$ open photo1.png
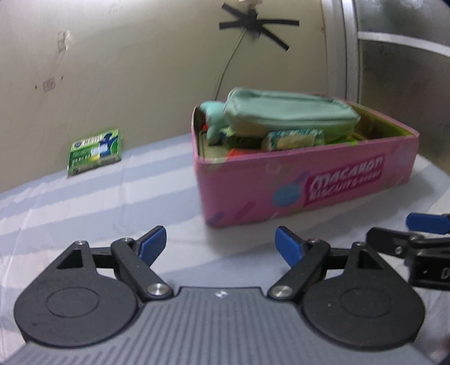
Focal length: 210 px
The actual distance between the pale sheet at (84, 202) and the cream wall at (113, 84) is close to 26.6 cm.
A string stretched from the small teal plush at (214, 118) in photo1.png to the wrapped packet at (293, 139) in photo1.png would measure 16.2 cm.
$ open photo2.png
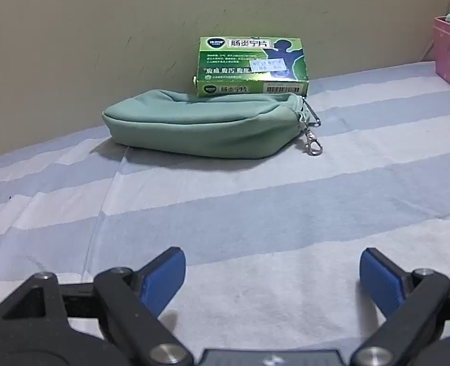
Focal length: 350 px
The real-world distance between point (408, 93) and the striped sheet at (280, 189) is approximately 19.6 cm.
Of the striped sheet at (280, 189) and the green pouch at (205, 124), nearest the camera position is the striped sheet.
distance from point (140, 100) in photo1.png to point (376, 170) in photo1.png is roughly 45.1 cm
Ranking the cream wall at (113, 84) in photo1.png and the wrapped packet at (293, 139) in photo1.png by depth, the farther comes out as the cream wall.
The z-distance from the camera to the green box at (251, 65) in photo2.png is 37.0 cm.
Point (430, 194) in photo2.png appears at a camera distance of 18.1 cm.
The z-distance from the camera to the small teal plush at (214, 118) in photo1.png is 35.9 cm.
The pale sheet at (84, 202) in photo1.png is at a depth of 26.6 cm.
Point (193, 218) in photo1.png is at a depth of 21.8 cm.
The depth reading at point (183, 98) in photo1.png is 44.4 cm.
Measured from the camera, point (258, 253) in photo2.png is 18.3 cm away.
